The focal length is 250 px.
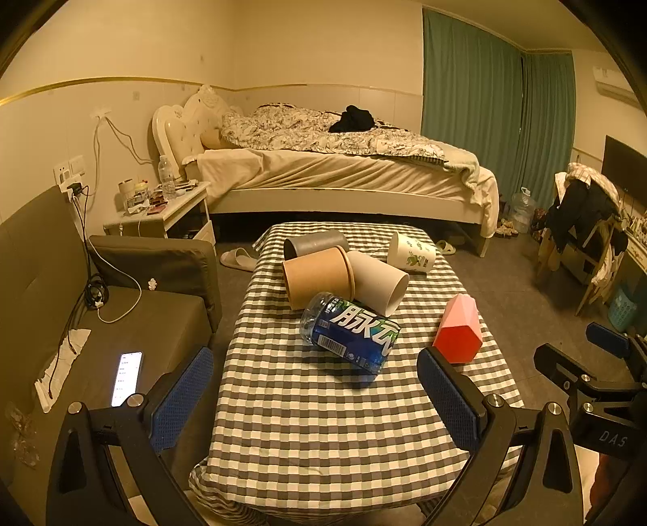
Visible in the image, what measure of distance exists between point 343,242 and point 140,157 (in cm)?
127.0

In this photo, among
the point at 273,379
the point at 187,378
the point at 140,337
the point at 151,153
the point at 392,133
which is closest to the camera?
the point at 187,378

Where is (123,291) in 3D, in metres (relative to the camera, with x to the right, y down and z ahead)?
(-0.663, 0.049, 0.677)

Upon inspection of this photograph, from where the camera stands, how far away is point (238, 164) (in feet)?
3.975

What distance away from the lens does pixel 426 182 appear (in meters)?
1.212

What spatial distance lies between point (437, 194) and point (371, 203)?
40.1 cm

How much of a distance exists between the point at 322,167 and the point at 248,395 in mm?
1191

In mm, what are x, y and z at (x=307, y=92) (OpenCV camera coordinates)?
(-73, -1916, 2057)

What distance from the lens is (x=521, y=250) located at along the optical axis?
1583 mm

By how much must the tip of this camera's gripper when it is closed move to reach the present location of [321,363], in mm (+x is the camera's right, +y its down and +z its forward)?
(9, 70, 161)

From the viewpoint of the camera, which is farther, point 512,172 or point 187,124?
point 512,172

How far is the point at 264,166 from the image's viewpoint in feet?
3.993

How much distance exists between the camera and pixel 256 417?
0.229 meters

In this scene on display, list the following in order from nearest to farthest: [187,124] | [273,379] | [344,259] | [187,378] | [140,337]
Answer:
[187,378]
[273,379]
[344,259]
[140,337]
[187,124]

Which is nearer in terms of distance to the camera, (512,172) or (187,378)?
(187,378)

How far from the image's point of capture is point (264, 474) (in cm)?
17.9

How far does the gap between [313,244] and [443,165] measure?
114.9 centimetres

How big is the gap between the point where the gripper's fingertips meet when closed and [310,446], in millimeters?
154

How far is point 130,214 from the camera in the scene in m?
0.828

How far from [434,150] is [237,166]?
3.534 feet

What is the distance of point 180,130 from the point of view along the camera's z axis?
1.137m

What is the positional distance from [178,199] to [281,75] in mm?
2034

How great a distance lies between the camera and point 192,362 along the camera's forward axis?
90mm

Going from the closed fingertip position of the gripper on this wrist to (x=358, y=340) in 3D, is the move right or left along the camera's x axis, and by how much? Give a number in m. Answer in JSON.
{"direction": "right", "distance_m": 0.046}

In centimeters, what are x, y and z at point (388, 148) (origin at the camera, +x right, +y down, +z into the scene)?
(39.6, -68.6, 115.6)

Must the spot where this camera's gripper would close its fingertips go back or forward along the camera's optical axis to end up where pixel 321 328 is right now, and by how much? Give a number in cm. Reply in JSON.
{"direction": "forward", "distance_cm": 14.0}

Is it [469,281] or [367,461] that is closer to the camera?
[367,461]
